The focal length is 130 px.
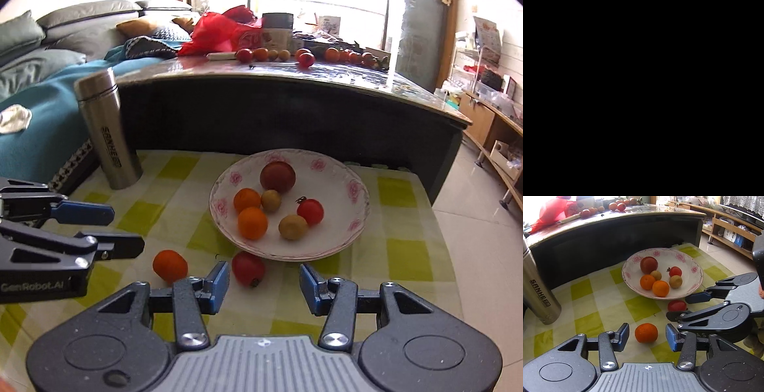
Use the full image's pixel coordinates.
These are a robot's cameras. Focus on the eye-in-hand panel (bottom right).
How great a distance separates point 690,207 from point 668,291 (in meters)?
1.567

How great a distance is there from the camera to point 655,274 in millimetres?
276

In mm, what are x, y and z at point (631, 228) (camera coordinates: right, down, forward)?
(-32, -168, 306)

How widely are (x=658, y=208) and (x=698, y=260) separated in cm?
24.0

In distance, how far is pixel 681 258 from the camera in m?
0.327

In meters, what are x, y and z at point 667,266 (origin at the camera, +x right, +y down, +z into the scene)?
(0.063, -0.073, 0.332)

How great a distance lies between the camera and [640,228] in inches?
12.54

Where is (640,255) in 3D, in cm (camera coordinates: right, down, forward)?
(-0.8, -10.0, 33.3)

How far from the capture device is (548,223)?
398mm

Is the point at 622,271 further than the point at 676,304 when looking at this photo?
Yes

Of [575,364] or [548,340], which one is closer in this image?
[575,364]

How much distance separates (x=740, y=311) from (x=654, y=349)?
0.142 m

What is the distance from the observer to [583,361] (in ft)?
0.200

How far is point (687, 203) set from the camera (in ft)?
4.202

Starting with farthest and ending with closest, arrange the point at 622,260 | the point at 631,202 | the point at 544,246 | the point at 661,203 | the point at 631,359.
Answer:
the point at 661,203 → the point at 631,202 → the point at 622,260 → the point at 544,246 → the point at 631,359

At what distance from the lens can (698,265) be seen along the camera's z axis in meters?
0.287

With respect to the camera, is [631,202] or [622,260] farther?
[631,202]

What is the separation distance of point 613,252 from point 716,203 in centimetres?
148.4

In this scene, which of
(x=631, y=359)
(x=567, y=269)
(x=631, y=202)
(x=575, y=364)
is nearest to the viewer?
(x=575, y=364)

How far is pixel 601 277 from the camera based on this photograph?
324mm

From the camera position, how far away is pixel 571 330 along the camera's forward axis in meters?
0.220

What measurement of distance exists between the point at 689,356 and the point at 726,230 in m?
1.446

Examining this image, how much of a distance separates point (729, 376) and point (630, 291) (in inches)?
10.24
